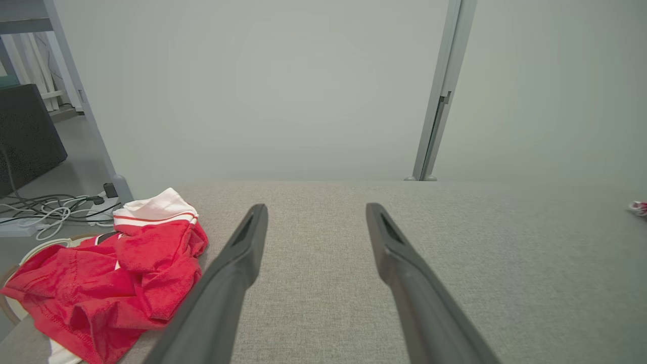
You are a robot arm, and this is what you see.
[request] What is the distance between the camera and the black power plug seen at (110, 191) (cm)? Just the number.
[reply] 106
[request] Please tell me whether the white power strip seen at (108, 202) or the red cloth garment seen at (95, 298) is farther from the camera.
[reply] white power strip
